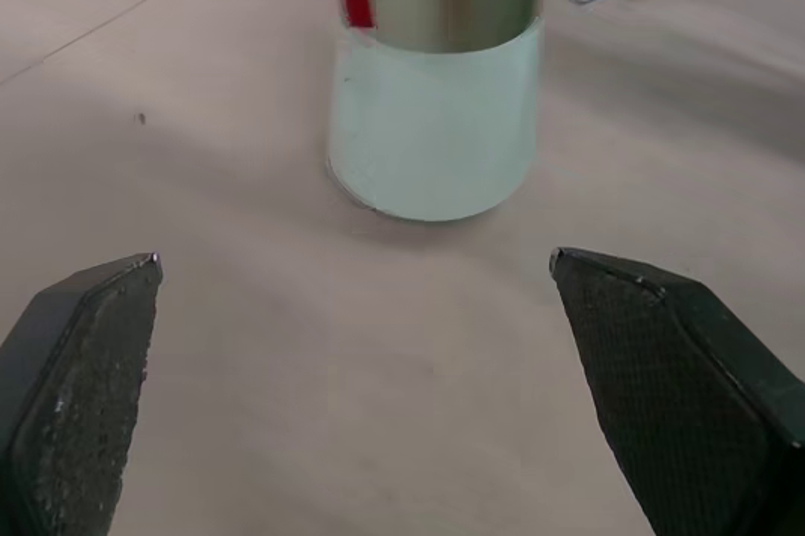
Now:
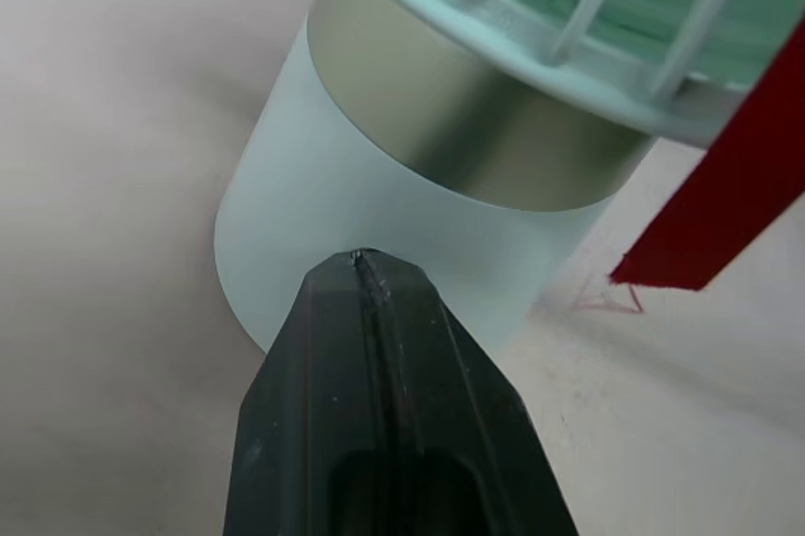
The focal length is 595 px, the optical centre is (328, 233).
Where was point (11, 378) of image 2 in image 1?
[321, 258]
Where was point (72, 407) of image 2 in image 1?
[352, 275]
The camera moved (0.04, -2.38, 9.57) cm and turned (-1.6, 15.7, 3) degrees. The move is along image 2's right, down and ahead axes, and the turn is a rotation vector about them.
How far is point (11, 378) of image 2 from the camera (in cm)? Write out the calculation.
Same point in image 1: (321, 258)
Lens distortion: small
With the camera's turn undone = (321, 258) rotated by (1.6, -15.7, -3) degrees = (154, 247)
Shift in x = 154 - 11 = 143 px
Pixels from centre = 154 - 328 = -174 px
Depth = (focal length · move right - pixels from centre · move ahead) / shift = (595 · 0.04 - (-174) · 9.57) / 143 = (23.8 - (-1665.18)) / 143 = 1688.98 / 143 = 11.8 cm
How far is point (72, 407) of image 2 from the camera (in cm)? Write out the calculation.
Same point in image 1: (352, 275)
Lens distortion: small
With the camera's turn undone = (352, 275) rotated by (1.6, -15.7, -3) degrees = (188, 262)
Shift in y = 262 - 407 = -145 px
Pixels from centre = 262 - 233 = 29 px
Depth = (focal length · move down - pixels from centre · move ahead) / shift = (595 · (-2.38) - 29 · 9.57) / (-145) = (-1416.1 - 277.53) / (-145) = -1693.63 / (-145) = 11.7 cm
